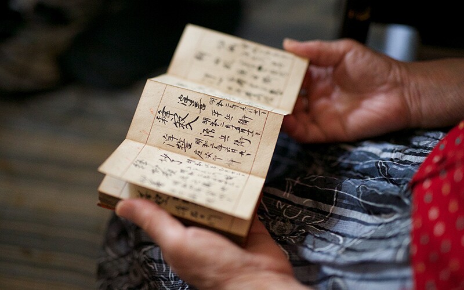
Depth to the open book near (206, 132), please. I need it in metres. 0.471
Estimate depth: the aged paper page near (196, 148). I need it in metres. 0.472
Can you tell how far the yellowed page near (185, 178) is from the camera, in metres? 0.446
